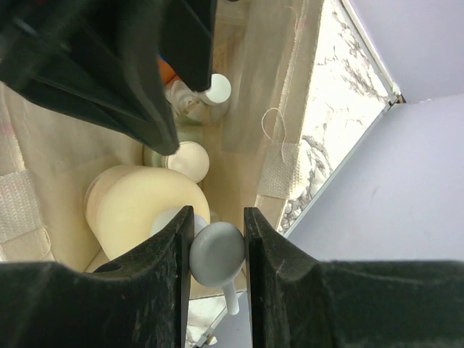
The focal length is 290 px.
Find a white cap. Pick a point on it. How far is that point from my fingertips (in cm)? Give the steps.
Where the fingertips would meet: pixel (220, 210), depth ≈ 14.9 cm
White cap: pixel (218, 94), depth ≈ 30.0 cm
Forward = object depth − fingertip depth = 30.0 − 14.9 = 15.1 cm
Right of the fingertips ≈ -0.9 cm
Down from the fingertips ≈ -10.3 cm
Straight-line distance = √(forward² + right² + down²) = √(15.1² + (-0.9)² + (-10.3)²) = 18.3 cm
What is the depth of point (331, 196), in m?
0.600
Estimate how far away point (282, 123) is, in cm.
21.7
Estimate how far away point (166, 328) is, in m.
0.072
